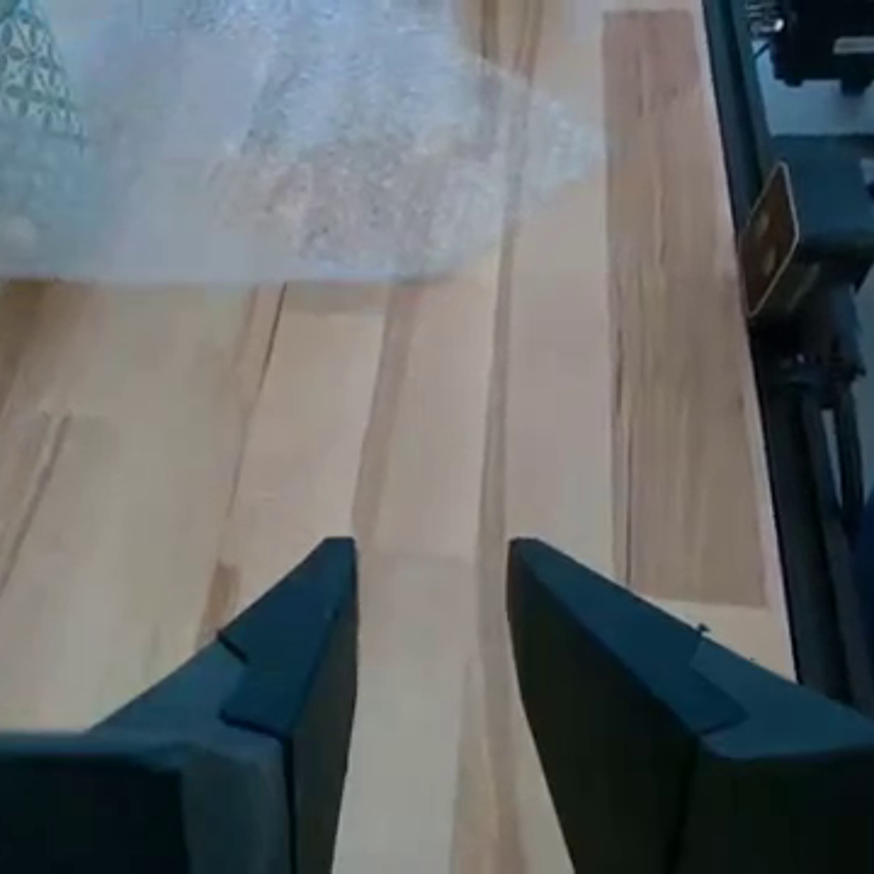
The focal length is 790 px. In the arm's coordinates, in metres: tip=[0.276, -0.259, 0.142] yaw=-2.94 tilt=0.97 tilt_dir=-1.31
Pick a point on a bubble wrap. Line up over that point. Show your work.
Bubble wrap: pixel (294, 144)
Spot straight below the gripper: (444, 795)
Error right in the picture ≈ -0.057 m
Error up in the picture ≈ 0.299 m
Picture right, in the arm's axes = (cos(yaw), sin(yaw)) = (cos(-2.94), sin(-2.94)) = (-0.980, -0.200)
Picture up, in the arm's axes = (-sin(yaw), cos(yaw)) = (0.200, -0.980)
Move = error right × picture right + error up × picture up = -0.057 × (-0.980, -0.200) + 0.299 × (0.200, -0.980) = (0.116, -0.282) m
New position = tip + move = (0.276, -0.259) + (0.116, -0.282) = (0.392, -0.541) m
Distance to move = √(0.116² + (-0.282)²) = 0.305 m
Already lined up (within 0.02 m)? 0.305 ≥ 0.02, so no
